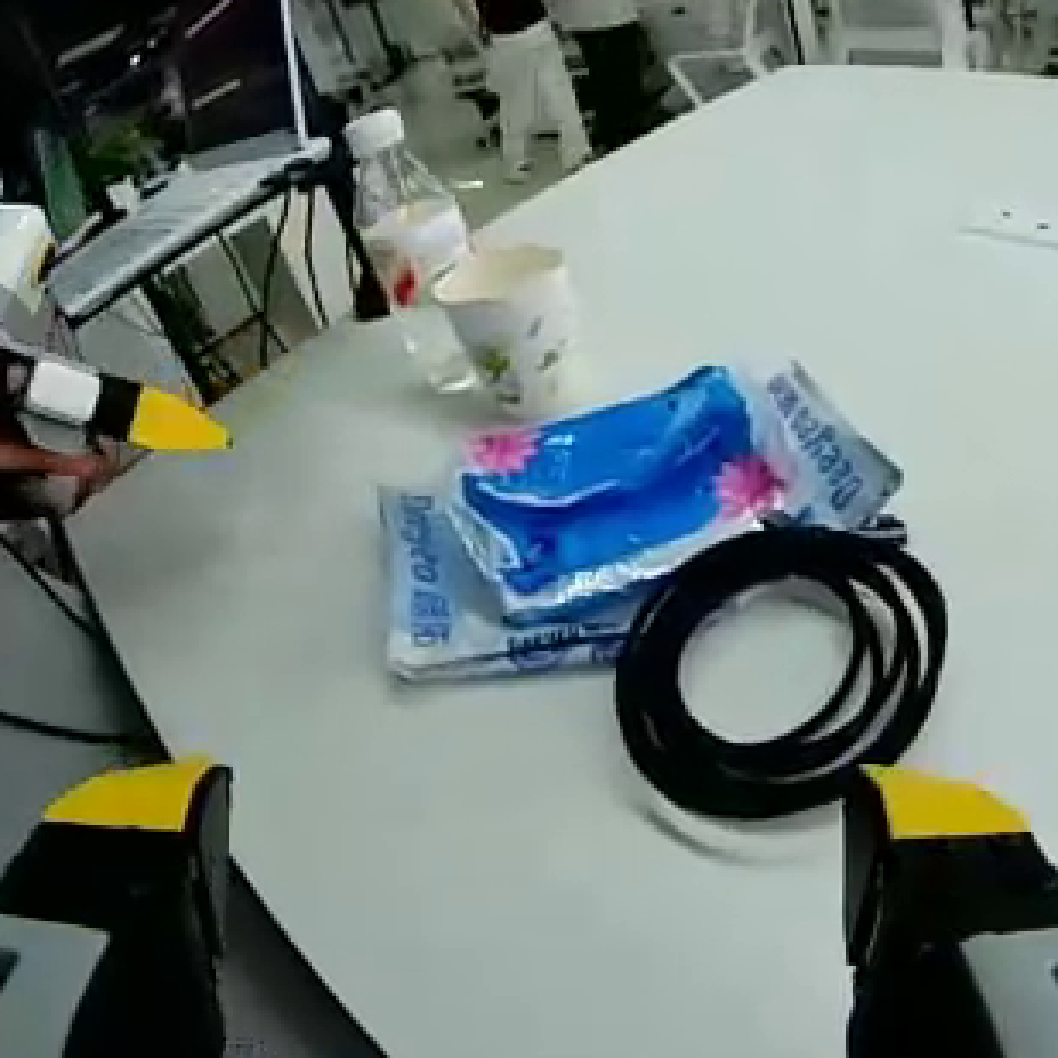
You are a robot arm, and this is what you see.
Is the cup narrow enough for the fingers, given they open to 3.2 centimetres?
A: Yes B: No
B: No
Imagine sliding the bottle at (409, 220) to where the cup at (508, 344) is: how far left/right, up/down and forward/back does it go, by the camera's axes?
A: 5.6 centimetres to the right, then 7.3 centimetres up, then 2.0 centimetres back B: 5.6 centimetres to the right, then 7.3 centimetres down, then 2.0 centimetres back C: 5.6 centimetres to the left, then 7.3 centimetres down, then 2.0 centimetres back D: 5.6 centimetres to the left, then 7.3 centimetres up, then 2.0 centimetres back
B: 5.6 centimetres to the right, then 7.3 centimetres down, then 2.0 centimetres back
